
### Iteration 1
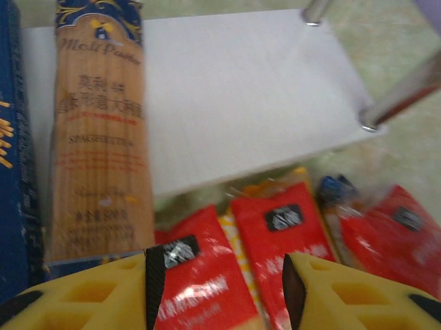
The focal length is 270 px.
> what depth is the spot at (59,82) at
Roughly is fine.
22 cm
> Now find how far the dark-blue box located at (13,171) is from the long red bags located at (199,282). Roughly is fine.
16 cm
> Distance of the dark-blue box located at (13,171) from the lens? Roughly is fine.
18 cm

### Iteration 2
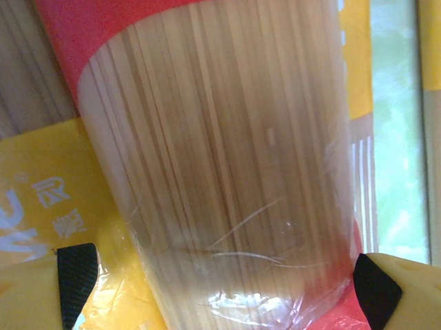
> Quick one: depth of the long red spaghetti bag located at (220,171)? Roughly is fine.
8 cm

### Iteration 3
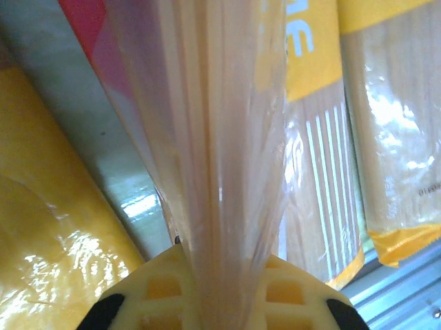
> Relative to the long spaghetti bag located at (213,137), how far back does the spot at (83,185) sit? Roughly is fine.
5 cm
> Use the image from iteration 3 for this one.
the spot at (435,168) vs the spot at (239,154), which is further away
the spot at (435,168)

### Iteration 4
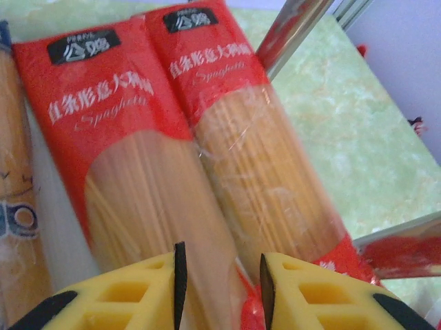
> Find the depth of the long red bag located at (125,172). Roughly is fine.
13 cm
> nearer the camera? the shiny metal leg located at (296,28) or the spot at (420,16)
the shiny metal leg located at (296,28)
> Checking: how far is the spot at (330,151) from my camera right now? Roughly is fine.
34 cm

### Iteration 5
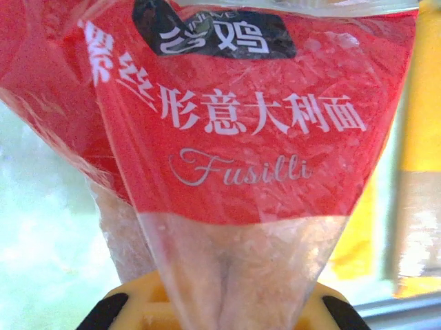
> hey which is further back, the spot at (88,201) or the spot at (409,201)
the spot at (409,201)
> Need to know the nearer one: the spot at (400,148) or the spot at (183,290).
the spot at (183,290)
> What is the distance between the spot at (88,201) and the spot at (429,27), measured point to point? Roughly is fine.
32 cm
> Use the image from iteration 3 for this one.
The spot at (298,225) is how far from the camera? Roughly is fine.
13 cm
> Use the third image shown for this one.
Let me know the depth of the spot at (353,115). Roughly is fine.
14 cm

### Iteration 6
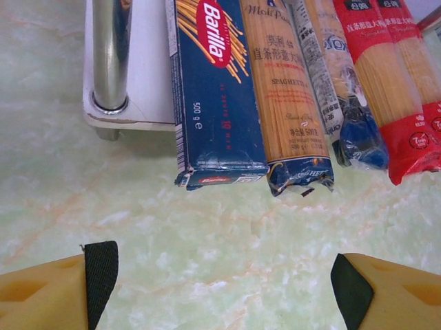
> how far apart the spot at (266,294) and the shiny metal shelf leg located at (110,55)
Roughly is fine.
27 cm
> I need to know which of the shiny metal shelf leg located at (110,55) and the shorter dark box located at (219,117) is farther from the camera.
the shorter dark box
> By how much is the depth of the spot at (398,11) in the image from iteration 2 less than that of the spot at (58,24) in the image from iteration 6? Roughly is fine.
17 cm
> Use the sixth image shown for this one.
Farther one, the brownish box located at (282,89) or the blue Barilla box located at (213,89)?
the brownish box
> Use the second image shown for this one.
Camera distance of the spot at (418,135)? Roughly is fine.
15 cm
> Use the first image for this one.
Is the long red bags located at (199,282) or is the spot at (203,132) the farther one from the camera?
the spot at (203,132)
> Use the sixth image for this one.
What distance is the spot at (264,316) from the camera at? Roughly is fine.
28 cm
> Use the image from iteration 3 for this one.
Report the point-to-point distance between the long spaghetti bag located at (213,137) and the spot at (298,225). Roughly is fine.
9 cm
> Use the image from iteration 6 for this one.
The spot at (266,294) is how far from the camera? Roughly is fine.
29 cm
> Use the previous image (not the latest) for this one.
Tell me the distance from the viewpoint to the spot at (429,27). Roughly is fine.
23 cm
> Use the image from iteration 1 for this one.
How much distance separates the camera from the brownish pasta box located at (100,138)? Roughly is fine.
21 cm
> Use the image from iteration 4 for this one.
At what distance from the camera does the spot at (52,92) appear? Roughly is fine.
15 cm
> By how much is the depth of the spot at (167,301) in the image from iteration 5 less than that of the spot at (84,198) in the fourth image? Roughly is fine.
6 cm
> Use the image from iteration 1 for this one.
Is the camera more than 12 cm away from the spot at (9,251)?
yes
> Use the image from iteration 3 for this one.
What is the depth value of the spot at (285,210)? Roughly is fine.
13 cm
